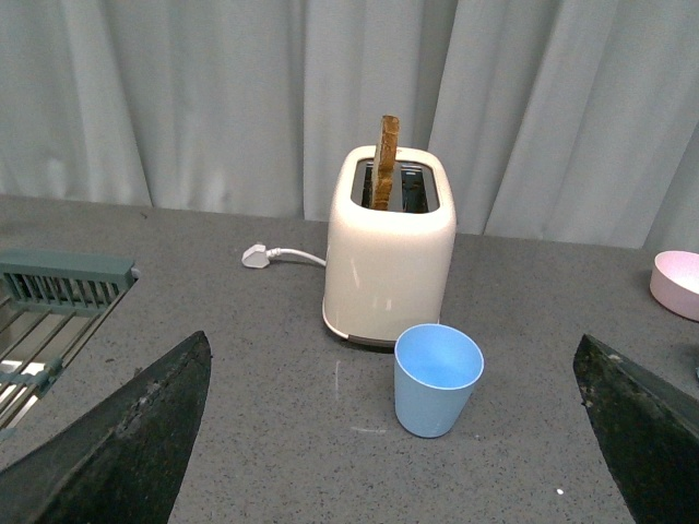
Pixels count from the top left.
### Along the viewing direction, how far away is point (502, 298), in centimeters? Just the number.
59.3

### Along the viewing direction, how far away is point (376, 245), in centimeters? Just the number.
41.6

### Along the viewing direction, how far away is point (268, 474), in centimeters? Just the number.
36.8

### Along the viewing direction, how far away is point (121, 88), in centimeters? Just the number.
65.0

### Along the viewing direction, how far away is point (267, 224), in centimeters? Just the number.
72.5

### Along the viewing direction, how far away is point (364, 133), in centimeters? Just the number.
65.8

